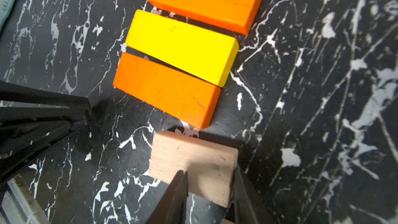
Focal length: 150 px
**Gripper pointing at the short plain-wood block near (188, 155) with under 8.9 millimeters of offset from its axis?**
nope

